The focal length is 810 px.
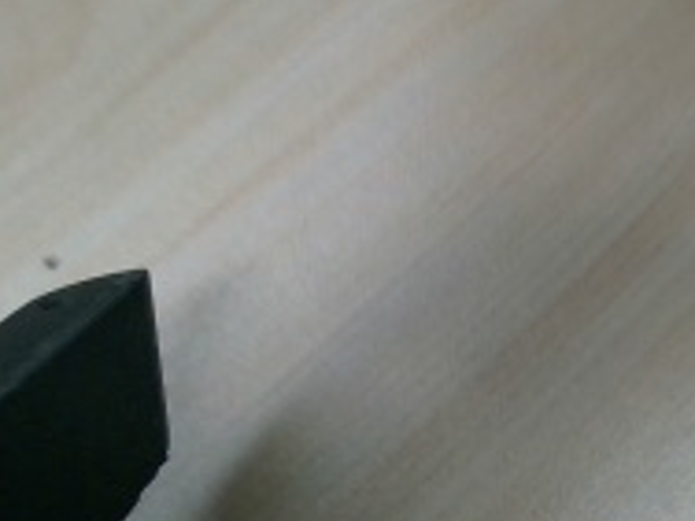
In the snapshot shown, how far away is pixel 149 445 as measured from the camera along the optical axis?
0.086 meters

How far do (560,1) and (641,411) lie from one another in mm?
72

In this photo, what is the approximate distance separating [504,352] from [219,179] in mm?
53

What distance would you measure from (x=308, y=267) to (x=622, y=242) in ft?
0.154

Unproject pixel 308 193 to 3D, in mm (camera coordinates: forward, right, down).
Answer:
(127, -5, -10)

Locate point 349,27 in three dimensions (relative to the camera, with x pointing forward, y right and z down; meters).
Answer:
(0.139, 0.001, -0.040)

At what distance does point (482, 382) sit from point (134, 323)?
0.049m

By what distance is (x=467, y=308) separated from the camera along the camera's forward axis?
0.115 m

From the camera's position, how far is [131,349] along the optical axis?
0.083 meters

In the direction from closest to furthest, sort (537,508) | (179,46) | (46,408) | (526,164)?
(46,408), (537,508), (526,164), (179,46)

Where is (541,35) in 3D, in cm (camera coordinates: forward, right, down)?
(13.2, 3.3, -3.8)

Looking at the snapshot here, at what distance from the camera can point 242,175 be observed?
0.131 metres

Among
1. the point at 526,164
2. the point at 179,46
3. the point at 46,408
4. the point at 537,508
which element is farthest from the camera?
the point at 179,46

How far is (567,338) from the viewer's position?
0.362 ft

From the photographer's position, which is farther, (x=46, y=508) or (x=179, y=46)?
(x=179, y=46)

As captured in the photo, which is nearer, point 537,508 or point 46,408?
point 46,408

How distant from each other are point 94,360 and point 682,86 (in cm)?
9.7

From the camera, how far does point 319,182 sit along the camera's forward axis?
0.419ft

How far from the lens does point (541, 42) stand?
0.431 feet

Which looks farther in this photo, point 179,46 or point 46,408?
point 179,46

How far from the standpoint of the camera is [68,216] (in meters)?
0.133

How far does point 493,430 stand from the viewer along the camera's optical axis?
4.23 inches

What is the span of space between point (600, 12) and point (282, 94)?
0.056m
